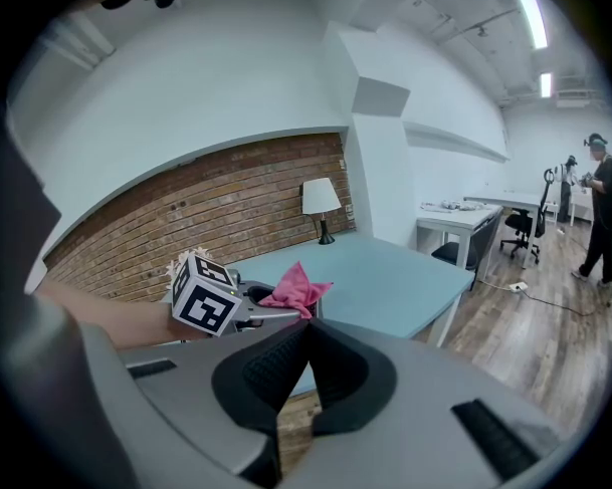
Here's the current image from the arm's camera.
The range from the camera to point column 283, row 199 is 0.888 m.
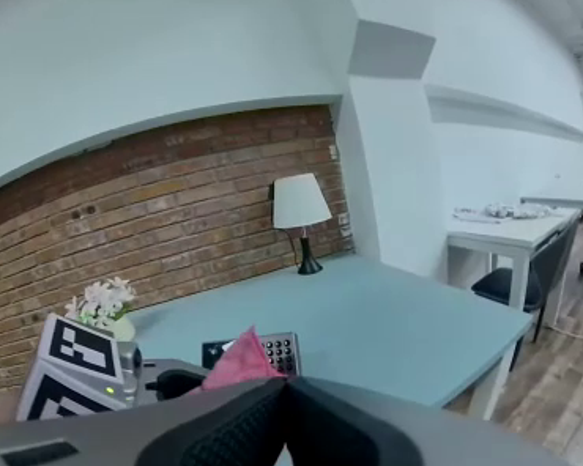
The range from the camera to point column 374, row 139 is 0.878 m.
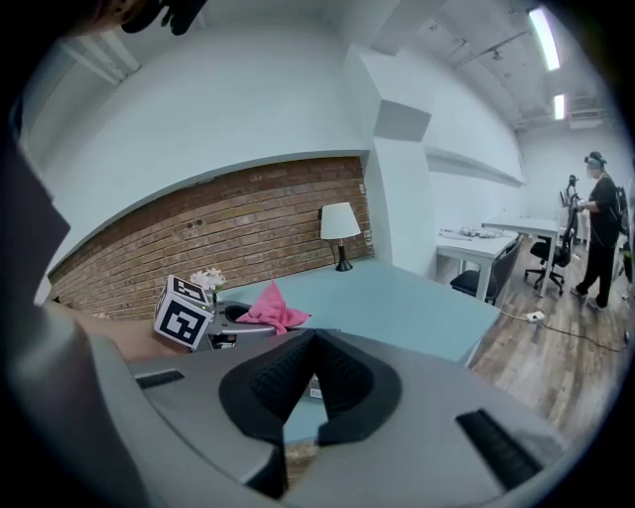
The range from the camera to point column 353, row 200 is 0.918 m.
